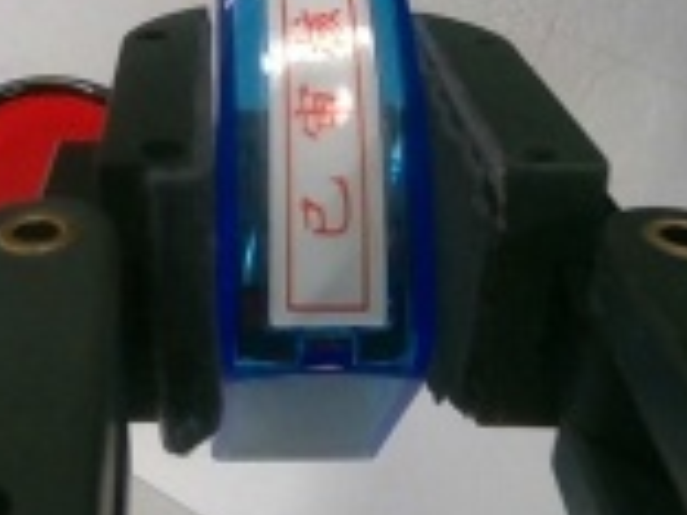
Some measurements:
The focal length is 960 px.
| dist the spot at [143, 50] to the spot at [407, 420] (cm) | 16.2 |
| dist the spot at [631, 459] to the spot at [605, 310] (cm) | 1.3 |
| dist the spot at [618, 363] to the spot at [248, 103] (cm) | 4.5 |
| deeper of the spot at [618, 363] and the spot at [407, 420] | spot at [407, 420] |
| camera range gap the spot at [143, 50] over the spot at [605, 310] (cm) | 2.1 |
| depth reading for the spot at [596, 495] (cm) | 8.5 |
